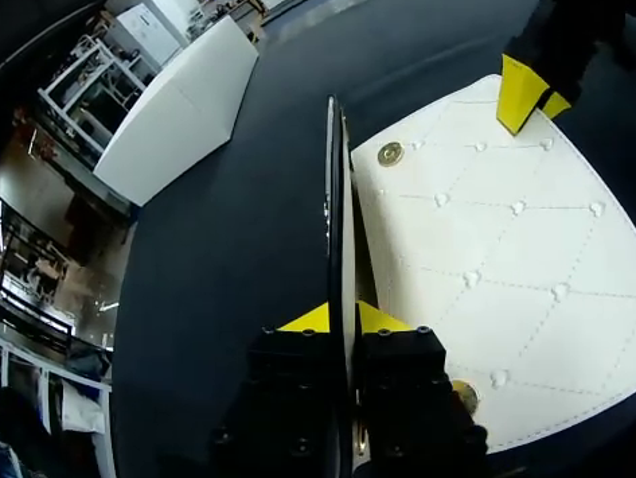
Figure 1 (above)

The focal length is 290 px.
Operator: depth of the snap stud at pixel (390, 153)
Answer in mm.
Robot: 185 mm.
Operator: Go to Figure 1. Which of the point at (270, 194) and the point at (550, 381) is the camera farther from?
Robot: The point at (270, 194).
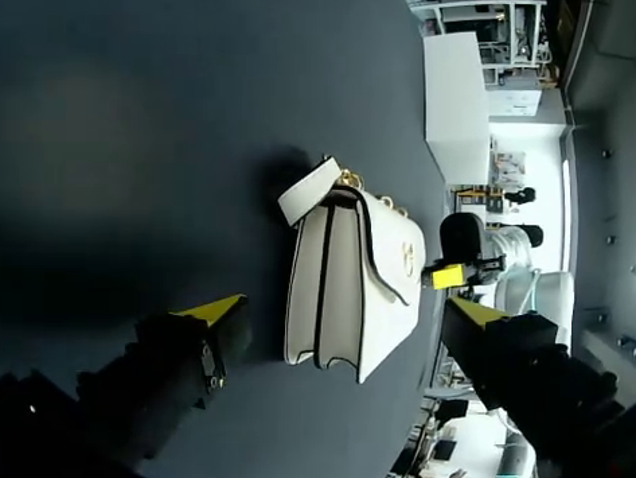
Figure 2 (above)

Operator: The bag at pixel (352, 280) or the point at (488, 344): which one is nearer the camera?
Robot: The point at (488, 344).
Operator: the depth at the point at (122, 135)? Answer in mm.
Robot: 100 mm.
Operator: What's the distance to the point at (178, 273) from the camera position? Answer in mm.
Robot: 135 mm.
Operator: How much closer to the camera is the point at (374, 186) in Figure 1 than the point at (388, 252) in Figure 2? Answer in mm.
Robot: 33 mm.
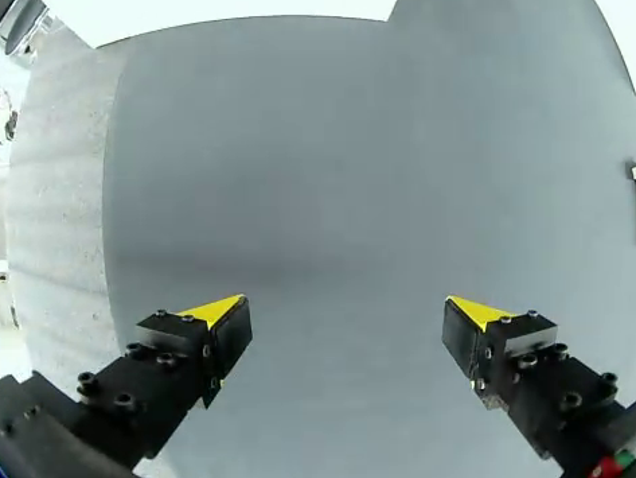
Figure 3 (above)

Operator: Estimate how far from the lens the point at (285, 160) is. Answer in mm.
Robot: 240 mm.
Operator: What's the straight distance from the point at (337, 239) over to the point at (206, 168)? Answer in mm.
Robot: 134 mm.
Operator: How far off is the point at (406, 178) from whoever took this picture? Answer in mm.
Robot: 243 mm.
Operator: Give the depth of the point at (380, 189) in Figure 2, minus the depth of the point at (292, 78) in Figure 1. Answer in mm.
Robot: -82 mm.
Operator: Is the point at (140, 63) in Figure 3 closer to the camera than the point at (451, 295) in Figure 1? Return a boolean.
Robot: False
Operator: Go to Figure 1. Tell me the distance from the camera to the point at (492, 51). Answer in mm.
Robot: 231 mm.
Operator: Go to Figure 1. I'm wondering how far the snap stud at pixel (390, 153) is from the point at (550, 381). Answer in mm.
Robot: 169 mm.
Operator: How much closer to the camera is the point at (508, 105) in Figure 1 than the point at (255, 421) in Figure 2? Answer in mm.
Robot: 65 mm.
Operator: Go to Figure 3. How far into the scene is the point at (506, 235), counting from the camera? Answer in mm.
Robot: 247 mm.
